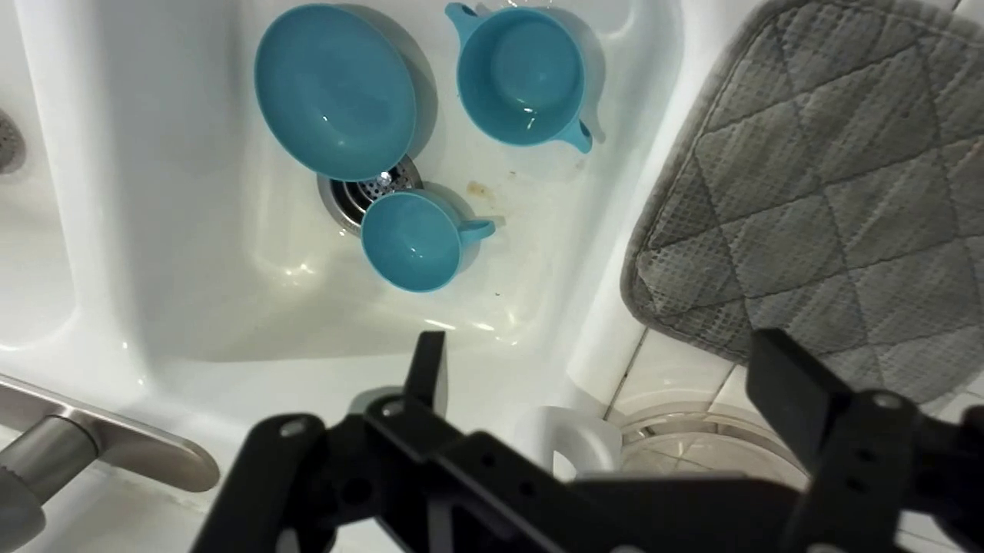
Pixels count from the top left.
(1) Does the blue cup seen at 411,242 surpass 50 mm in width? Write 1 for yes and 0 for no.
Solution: 1
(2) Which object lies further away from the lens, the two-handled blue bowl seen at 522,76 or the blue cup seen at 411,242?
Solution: The blue cup.
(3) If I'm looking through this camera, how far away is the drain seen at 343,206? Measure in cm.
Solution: 56.5 cm.
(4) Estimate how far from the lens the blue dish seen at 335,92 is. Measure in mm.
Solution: 496 mm.
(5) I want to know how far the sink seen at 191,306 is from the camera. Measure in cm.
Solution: 53.0 cm.
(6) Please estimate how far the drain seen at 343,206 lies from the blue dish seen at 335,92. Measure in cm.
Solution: 11.6 cm.
